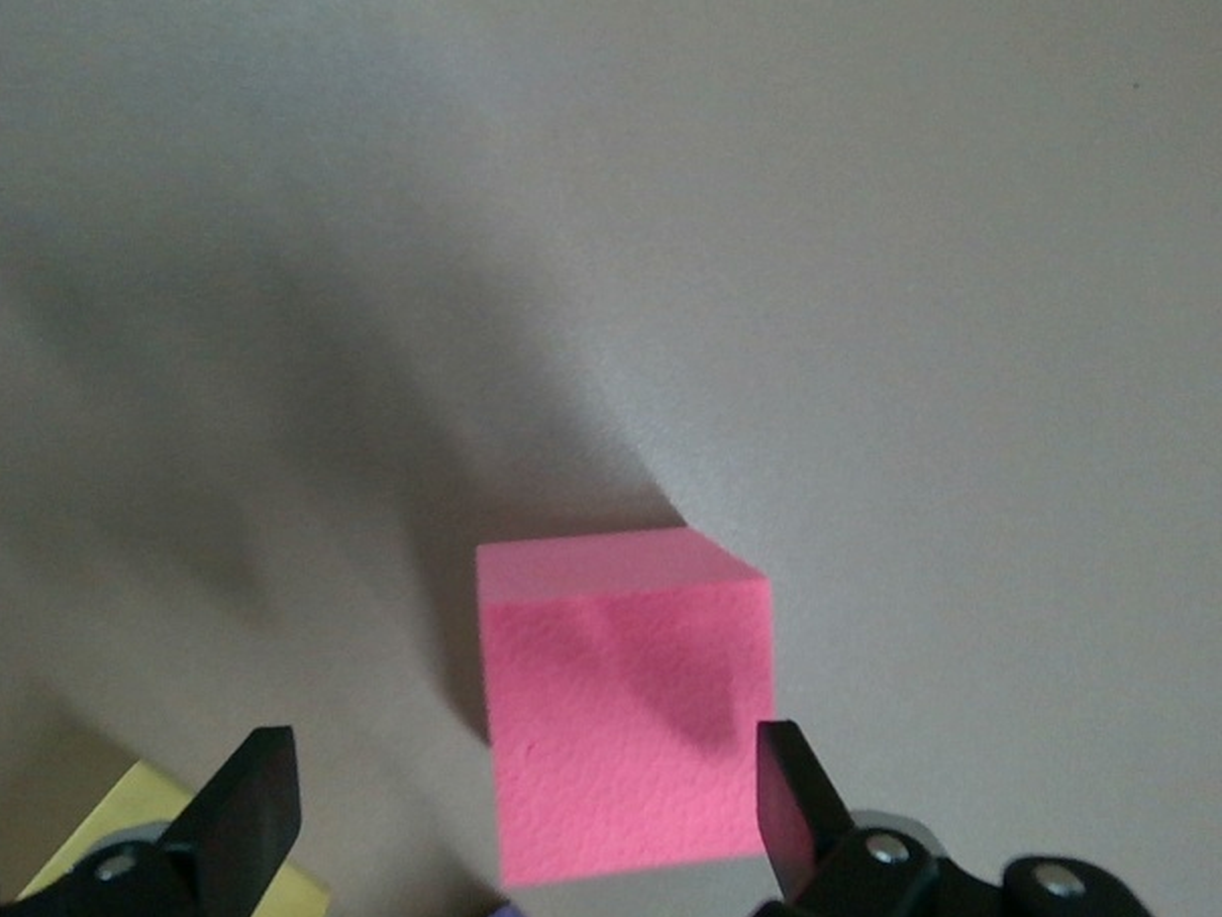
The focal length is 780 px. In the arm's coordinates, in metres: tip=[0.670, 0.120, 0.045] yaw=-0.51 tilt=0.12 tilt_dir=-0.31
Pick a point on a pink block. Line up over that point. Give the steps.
Pink block: at (627, 641)
Going straight down, the gripper lands at: (529, 736)
Gap right in the image ≈ 0.020 m
Gap up in the image ≈ 0.022 m
Image right, in the arm's axes = (cos(yaw), sin(yaw)) = (cos(-0.51), sin(-0.51)) = (0.873, -0.488)
Image up, in the arm's axes = (-sin(yaw), cos(yaw)) = (0.488, 0.873)
Move = gap right · image right + gap up · image up = 0.020 · (0.873, -0.488) + 0.022 · (0.488, 0.873) = (0.028, 0.009) m
Goal = tip + move = (0.670, 0.120) + (0.028, 0.009) = (0.698, 0.129) m
Length of the move = √(0.028² + 0.009²) = 0.029 m
Lined up before moving (within 0.02 m)? 0.029 ≥ 0.02, so no
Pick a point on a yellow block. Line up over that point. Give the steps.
Yellow block: at (146, 796)
Going straight down, the gripper lands at: (529, 736)
Gap right in the image ≈ -0.097 m
Gap up in the image ≈ -0.031 m
Image right, in the arm's axes = (cos(yaw), sin(yaw)) = (cos(-0.51), sin(-0.51)) = (0.873, -0.488)
Image up, in the arm's axes = (-sin(yaw), cos(yaw)) = (0.488, 0.873)
Move = gap right · image right + gap up · image up = -0.097 · (0.873, -0.488) + (-0.031) · (0.488, 0.873) = (-0.100, 0.020) m
Goal = tip + move = (0.670, 0.120) + (-0.100, 0.020) = (0.570, 0.140) m
Length of the move = √((-0.100)² + 0.020²) = 0.102 m
Lined up before moving (within 0.02 m)? 0.102 ≥ 0.02, so no
